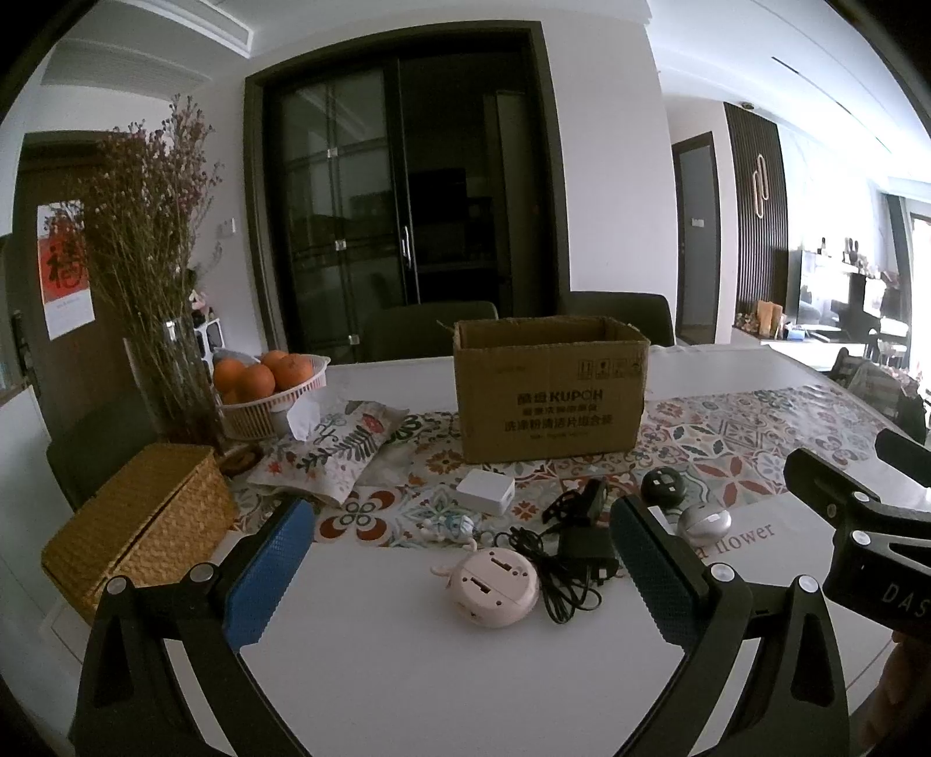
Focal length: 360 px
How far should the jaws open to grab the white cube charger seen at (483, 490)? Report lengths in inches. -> Something like 2.3 inches.
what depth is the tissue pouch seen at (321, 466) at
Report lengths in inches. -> The tissue pouch seen at (321, 466) sits about 14.8 inches away.
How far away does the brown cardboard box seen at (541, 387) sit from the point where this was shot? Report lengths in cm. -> That's 39.8 centimetres.
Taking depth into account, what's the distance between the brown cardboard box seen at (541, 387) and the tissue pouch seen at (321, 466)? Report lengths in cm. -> Estimated: 26.4 centimetres.
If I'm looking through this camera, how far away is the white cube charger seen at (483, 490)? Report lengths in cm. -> That's 37.1 centimetres.
